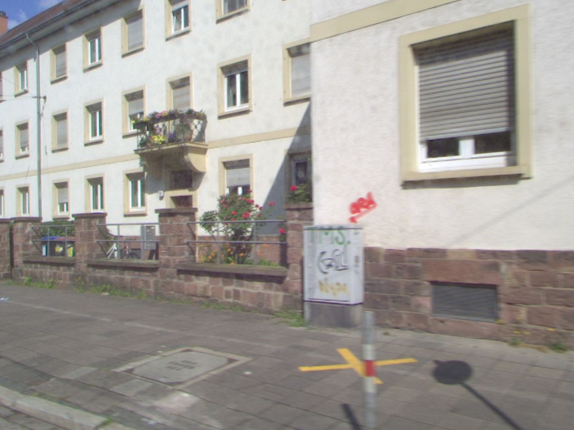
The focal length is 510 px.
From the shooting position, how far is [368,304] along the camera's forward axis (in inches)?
263

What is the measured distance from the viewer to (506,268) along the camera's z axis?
5.67 meters

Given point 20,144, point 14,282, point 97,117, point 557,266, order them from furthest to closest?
point 20,144 → point 97,117 → point 14,282 → point 557,266

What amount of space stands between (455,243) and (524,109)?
5.32 ft

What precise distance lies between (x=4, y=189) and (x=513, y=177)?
27002 millimetres

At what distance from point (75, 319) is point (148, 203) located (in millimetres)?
11632

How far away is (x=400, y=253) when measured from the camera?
6.41m

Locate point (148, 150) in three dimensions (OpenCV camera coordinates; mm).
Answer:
(-4798, -2136, 17591)

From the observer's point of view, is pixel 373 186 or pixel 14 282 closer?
pixel 373 186

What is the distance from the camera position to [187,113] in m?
16.5

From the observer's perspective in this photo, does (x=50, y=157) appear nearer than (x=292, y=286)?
No

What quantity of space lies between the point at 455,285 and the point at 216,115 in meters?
12.3

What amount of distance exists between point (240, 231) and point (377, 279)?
5402mm

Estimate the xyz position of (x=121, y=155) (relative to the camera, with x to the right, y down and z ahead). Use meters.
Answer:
(-6.54, -2.24, 20.05)

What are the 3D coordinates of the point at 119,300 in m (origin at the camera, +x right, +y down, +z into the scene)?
(-3.12, 1.53, 9.37)

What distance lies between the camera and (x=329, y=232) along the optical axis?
668cm

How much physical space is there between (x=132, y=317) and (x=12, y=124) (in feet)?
72.9

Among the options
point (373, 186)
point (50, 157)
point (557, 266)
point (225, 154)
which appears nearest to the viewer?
point (557, 266)

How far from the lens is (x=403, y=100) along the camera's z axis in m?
6.45

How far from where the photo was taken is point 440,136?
634 cm

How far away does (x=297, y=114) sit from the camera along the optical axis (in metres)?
14.9

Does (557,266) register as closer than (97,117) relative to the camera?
Yes

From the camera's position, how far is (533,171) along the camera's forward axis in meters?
5.55
